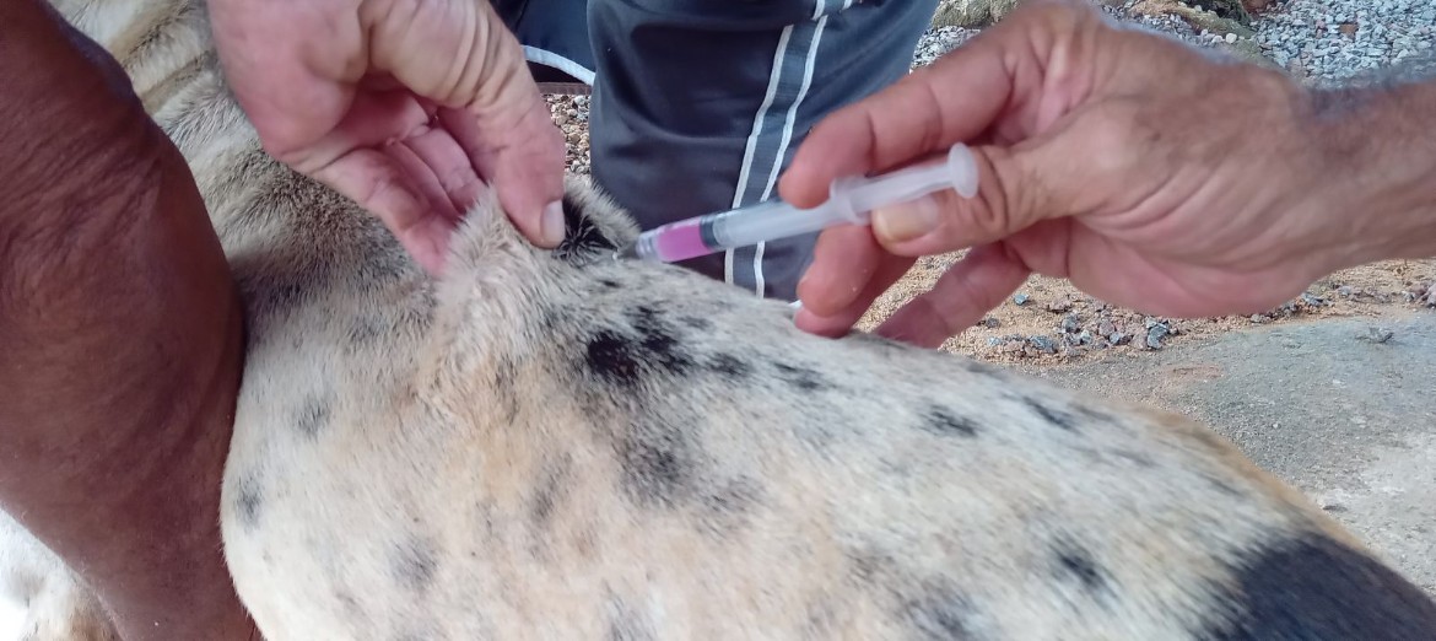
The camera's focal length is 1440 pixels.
**Question:** The syringe at 810,220 length?
[a] 7.5 in
[b] 4.3 in
**Answer:** [b] 4.3 in

**Question:** Find the depth of the syringe at 810,220.
[a] 51.4 in
[b] 16.7 in
[c] 29.3 in
**Answer:** [b] 16.7 in

